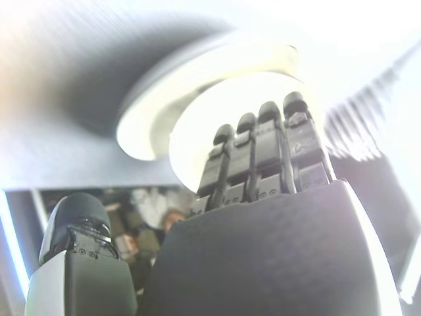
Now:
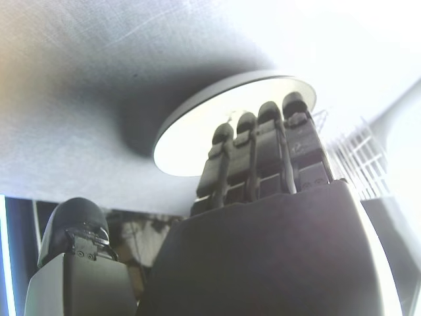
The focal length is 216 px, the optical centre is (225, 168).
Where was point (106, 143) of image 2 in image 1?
[66, 129]
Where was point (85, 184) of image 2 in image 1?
[62, 169]
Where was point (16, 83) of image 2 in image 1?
out of view
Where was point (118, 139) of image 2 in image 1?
[77, 123]
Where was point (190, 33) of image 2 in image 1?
out of view
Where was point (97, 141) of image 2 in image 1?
[54, 127]
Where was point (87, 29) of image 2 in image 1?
out of view
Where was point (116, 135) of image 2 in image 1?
[73, 119]
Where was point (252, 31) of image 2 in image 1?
out of view
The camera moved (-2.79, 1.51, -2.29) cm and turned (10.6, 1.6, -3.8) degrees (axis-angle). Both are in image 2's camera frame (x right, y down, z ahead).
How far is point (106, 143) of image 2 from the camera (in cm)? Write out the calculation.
Same point in image 1: (66, 129)
Lens distortion: small
Without the rotation = (66, 129) rotated by (-10.6, -1.6, 3.8) degrees = (62, 158)
Shift in x = 62 - 106 = -44 px
Pixels from centre = 62 - 225 = -163 px
Depth = (focal length · move right - pixels from centre · move ahead) / shift = (216 · (-2.79) - (-163) · (-2.29)) / (-44) = (-602.64 - 373.27) / (-44) = -975.91 / (-44) = 22.2 cm
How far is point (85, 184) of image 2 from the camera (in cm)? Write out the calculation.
Same point in image 1: (62, 169)
Lens distortion: small
Without the rotation = (62, 169) rotated by (-10.6, -1.6, 3.8) degrees = (49, 198)
Shift in x = 49 - 85 = -36 px
Pixels from centre = 49 - 225 = -176 px
Depth = (focal length · move right - pixels from centre · move ahead) / shift = (216 · (-2.79) - (-176) · (-2.29)) / (-36) = (-602.64 - 403.04) / (-36) = -1005.68 / (-36) = 27.9 cm
